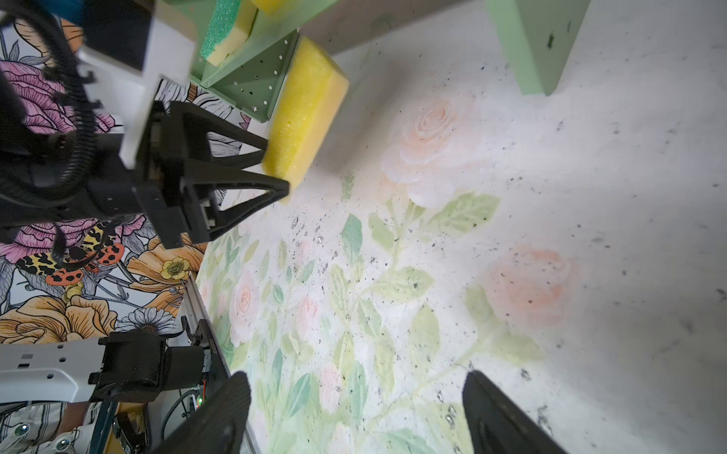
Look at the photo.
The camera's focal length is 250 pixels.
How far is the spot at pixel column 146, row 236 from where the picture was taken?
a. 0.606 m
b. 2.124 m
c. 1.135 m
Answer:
a
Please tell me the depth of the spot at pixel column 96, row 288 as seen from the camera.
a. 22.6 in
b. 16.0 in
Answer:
a
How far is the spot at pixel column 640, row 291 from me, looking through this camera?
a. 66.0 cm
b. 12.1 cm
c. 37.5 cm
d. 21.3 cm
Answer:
b
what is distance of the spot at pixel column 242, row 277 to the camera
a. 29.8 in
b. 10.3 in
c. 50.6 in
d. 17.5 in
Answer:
d
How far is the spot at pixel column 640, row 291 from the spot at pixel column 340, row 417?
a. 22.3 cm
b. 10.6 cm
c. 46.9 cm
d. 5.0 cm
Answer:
a
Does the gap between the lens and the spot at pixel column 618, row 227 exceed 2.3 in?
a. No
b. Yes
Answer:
b
